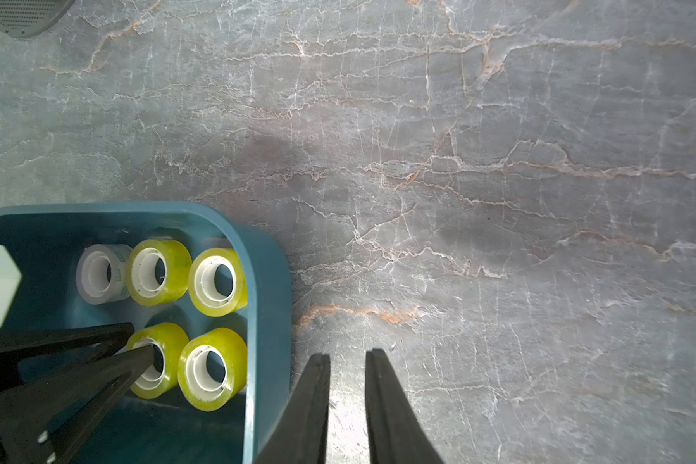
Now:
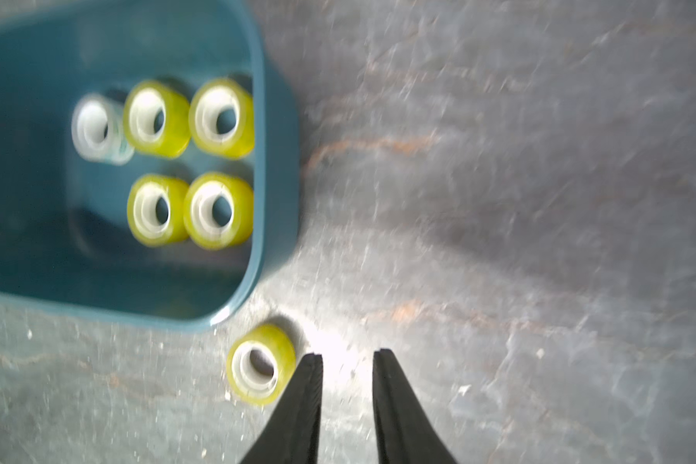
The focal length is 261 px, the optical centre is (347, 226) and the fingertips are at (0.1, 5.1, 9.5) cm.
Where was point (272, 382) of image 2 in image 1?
out of view
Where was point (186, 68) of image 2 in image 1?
[186, 226]
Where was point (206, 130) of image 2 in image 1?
[205, 291]
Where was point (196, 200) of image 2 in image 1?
[191, 358]
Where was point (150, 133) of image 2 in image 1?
[152, 287]
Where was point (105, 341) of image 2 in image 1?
out of view
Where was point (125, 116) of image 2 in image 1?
[128, 269]
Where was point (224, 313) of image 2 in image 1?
out of view
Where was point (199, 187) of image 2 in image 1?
[196, 347]
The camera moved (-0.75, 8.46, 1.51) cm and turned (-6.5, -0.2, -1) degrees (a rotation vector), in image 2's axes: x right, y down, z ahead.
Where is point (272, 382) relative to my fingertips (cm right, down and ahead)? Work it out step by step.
Same point in image 1: out of view, so can't triangulate
Depth ~ 18.0 cm
Right of the camera ~ -5.2 cm
Down from the camera ~ 10.1 cm
Offset = (right, down, depth) - fingertips = (-5.2, 10.1, 18.0) - (0.1, 5.1, 9.5) = (-5.3, 5.0, 8.5) cm
Between the fingers? no
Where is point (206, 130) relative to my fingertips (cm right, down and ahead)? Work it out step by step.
Same point in image 1: (205, 291)
Lens distortion: small, but non-square pixels can throw off triangulation
Depth ~ 18.5 cm
Right of the camera ~ -10.0 cm
Down from the camera ~ -6.3 cm
Offset = (right, down, depth) - fingertips = (-10.0, -6.3, 18.5) - (0.1, 5.1, 9.5) = (-10.1, -11.4, 9.0) cm
Between the fingers? no
